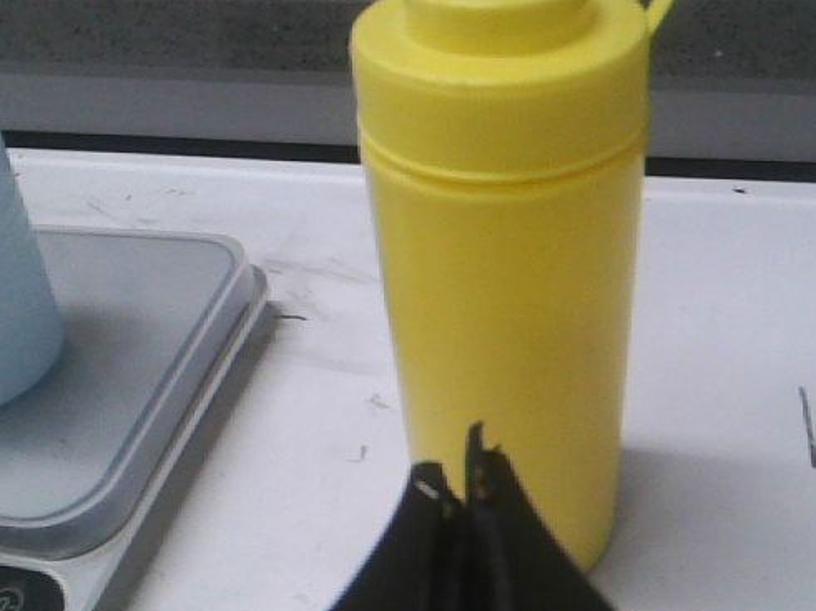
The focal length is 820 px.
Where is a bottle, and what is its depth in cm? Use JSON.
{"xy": [502, 67], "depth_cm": 15.0}
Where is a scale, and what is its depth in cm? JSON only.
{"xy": [40, 487], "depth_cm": 24.4}
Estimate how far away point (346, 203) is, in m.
0.431
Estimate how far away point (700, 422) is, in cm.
29.4
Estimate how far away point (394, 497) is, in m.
0.276
